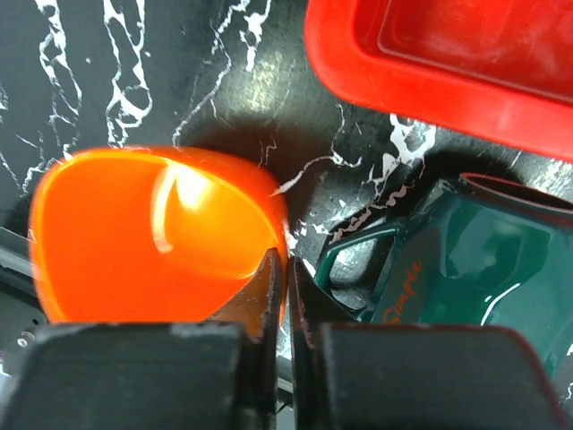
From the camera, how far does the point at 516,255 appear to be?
0.120 meters

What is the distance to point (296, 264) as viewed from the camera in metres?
0.128

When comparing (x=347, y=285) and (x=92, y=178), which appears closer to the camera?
(x=92, y=178)

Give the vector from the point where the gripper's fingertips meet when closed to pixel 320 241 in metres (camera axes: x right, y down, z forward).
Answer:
(0.020, -0.006, 0.061)

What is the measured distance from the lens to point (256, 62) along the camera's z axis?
0.592 feet

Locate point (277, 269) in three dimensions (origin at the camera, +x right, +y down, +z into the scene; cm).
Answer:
(-0.4, 1.8, 12.5)

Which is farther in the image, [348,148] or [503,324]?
[348,148]

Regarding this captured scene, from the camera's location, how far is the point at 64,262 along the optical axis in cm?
16.2

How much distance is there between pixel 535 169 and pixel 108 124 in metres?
0.238

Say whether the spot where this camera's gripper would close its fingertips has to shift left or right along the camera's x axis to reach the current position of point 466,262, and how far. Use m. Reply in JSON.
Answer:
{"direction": "right", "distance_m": 0.066}

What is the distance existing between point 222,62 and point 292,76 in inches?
1.51

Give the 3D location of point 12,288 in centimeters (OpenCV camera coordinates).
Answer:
(-23.1, 5.8, 28.9)

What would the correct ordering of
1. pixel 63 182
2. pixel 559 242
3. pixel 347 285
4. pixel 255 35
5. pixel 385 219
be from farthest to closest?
1. pixel 347 285
2. pixel 385 219
3. pixel 255 35
4. pixel 63 182
5. pixel 559 242

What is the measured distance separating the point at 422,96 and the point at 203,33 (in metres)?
0.132

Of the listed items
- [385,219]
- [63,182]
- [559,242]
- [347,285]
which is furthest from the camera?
[347,285]

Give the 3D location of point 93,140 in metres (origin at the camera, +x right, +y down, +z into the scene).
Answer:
(-0.124, -0.050, 0.220)

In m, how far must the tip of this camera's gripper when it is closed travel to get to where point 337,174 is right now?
0.068

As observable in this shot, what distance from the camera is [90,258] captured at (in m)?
0.175

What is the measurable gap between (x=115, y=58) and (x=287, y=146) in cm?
11.0

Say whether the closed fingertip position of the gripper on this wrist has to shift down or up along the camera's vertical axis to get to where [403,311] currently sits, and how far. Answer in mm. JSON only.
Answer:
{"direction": "down", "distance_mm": 19}

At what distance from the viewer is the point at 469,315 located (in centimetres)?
12.5

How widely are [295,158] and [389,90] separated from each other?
9.9cm

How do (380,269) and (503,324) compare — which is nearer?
(503,324)

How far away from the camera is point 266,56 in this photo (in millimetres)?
178

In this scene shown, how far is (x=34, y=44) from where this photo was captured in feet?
0.671

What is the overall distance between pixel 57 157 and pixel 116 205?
89 millimetres

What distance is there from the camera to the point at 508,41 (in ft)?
0.491
